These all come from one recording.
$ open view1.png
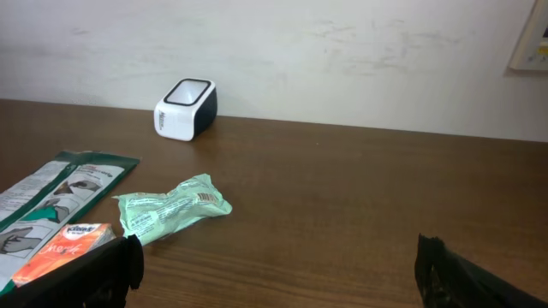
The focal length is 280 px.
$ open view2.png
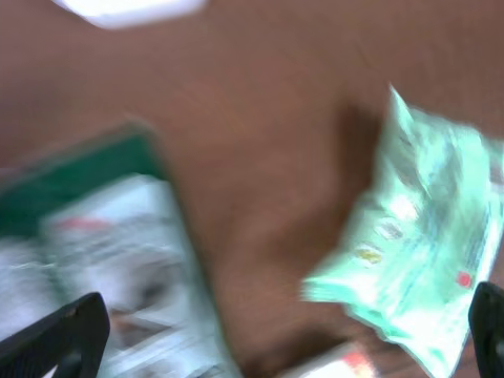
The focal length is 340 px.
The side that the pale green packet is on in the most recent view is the right.
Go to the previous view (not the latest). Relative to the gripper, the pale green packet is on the left.
